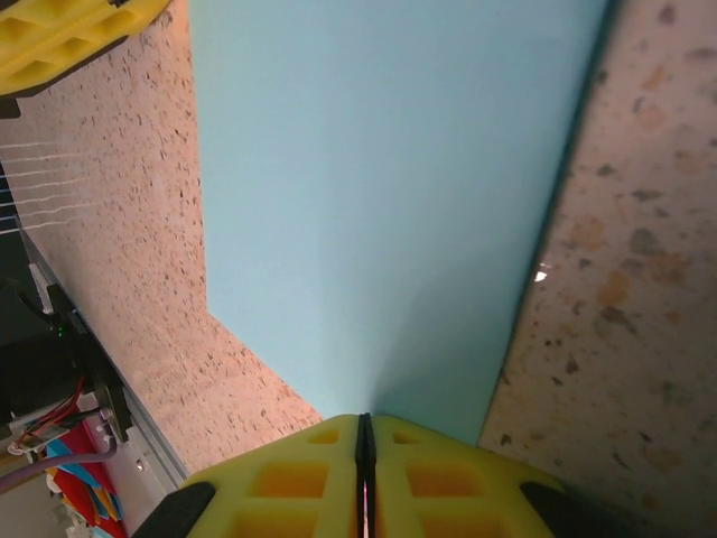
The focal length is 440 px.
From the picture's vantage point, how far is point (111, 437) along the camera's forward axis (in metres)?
0.426

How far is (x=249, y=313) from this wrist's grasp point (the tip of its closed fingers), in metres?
0.051

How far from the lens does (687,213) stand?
43 mm

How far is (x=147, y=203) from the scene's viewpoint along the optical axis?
0.164 meters

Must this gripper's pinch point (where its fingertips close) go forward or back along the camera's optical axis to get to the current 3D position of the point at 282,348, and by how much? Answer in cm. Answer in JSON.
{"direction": "forward", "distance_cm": 2.2}

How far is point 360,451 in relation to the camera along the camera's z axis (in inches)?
3.09

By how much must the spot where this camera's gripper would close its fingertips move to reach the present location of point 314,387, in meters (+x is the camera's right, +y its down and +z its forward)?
(-0.013, -0.006, 0.016)

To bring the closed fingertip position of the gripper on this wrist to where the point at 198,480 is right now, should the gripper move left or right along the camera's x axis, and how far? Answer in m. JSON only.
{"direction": "left", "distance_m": 0.025}

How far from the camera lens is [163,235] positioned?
161 millimetres

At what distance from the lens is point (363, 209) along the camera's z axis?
76 millimetres

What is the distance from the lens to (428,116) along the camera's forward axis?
6.1 centimetres

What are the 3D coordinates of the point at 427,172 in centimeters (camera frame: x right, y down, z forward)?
(1.0, -1.5, 6.4)

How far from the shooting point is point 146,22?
0.109 m

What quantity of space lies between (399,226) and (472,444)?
0.038 meters

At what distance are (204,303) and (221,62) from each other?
8.0cm

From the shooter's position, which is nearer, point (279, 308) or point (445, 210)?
point (445, 210)

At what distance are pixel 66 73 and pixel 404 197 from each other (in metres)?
0.106

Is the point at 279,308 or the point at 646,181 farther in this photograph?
the point at 279,308

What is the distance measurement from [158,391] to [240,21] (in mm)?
219

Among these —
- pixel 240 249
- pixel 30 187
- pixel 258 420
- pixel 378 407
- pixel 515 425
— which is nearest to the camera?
pixel 515 425

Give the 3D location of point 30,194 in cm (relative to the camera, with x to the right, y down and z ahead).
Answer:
(-31.3, -7.5, 41.2)

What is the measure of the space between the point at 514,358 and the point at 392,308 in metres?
0.023

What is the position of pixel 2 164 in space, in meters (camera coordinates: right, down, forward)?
(-0.418, -0.128, 0.508)

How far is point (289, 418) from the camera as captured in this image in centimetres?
12.6

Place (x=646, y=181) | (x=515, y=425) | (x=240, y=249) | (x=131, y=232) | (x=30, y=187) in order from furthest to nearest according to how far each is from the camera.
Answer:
(x=30, y=187) → (x=131, y=232) → (x=240, y=249) → (x=515, y=425) → (x=646, y=181)

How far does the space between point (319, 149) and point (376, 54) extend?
0.070 feet

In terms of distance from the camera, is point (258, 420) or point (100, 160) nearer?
point (258, 420)
